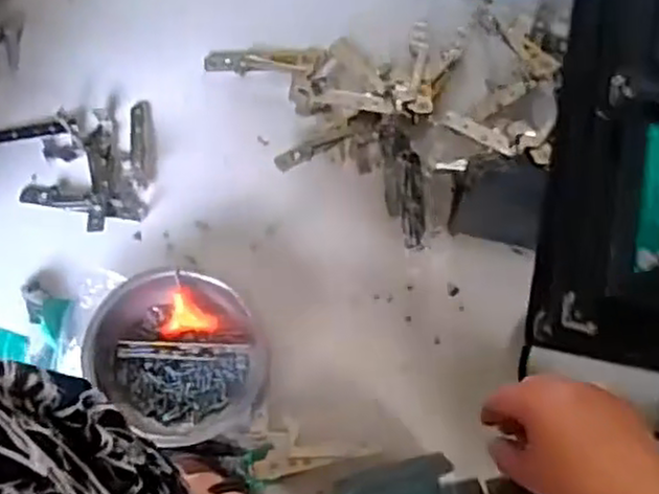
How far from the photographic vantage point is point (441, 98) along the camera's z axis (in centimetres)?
90.6

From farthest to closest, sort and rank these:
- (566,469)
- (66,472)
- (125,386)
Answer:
(125,386), (566,469), (66,472)

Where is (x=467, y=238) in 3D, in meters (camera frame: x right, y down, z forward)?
(0.159, -0.010, 0.866)

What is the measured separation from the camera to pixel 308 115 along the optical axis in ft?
2.987

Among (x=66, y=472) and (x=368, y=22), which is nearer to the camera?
(x=66, y=472)

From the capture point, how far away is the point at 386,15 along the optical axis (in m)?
0.952

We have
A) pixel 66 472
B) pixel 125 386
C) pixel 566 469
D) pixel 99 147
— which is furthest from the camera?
pixel 99 147

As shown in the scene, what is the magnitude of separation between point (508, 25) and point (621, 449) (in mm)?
669

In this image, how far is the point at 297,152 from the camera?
87.1 cm

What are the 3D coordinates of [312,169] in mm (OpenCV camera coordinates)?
(-20, -92, 883)

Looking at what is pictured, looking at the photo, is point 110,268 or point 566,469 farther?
point 110,268

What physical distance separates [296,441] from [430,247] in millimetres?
261

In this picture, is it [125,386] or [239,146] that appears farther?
[239,146]

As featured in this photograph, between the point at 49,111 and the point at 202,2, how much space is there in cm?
23.2

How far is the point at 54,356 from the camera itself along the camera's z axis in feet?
2.638

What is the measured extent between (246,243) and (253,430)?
21.7 centimetres

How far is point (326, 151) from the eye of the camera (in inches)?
35.35

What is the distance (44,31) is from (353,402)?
1.922ft

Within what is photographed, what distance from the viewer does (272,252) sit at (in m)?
0.878

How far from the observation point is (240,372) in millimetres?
802

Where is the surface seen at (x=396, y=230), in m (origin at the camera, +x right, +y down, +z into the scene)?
(0.078, -0.019, 0.863)

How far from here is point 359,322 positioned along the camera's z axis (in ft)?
2.741

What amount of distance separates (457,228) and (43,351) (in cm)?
48.7
